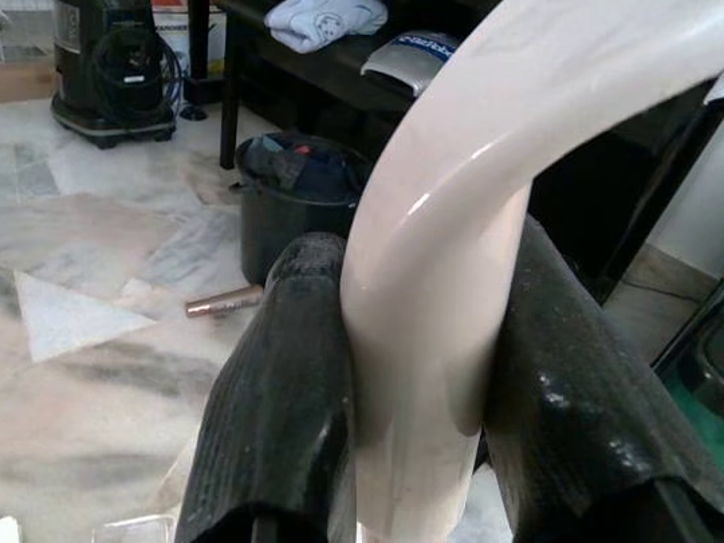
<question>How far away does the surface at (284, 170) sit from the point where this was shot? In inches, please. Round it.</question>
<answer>39 inches</answer>
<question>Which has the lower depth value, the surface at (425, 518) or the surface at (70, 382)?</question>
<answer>the surface at (425, 518)</answer>
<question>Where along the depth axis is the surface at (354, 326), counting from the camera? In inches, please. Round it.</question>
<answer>3 inches</answer>
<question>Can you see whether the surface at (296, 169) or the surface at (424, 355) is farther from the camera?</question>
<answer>the surface at (296, 169)</answer>
